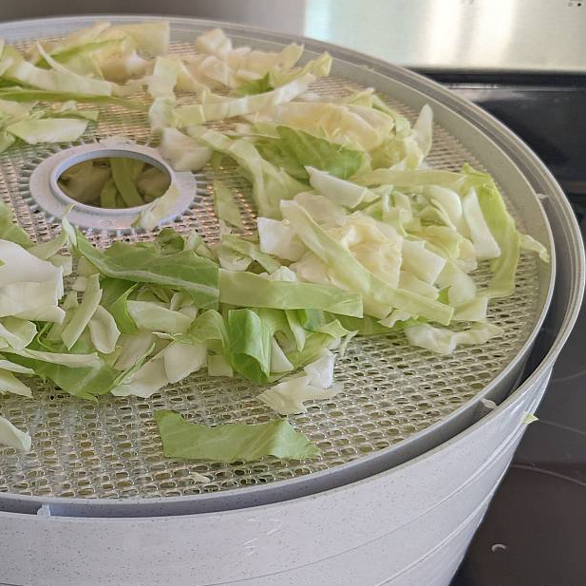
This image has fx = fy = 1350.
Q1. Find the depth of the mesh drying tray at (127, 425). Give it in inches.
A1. ~18.1 inches

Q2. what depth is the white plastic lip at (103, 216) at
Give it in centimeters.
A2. ~53.2 centimeters

